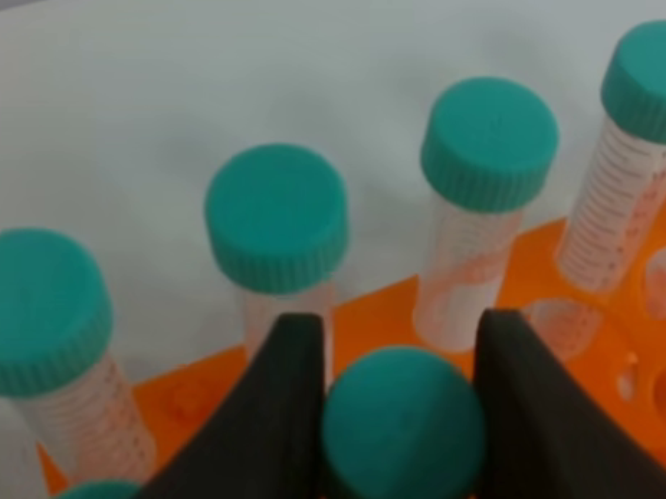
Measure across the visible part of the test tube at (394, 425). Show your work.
Physical size ~ 1.9 cm
Edges: (322, 425), (482, 425)
Apparent size = 482 - 322 = 160 px
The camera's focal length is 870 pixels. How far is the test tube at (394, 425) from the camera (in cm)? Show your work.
Distance from the camera = focal length * physical size / apparent size = 870 * 1.9 / 160 = 10.3 cm
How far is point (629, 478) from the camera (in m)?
0.081
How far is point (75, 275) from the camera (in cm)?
11.5
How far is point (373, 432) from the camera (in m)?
0.105
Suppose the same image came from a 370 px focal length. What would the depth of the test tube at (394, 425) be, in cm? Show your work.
Distance from the camera = focal length * physical size / apparent size = 370 * 1.9 / 160 = 4.4 cm
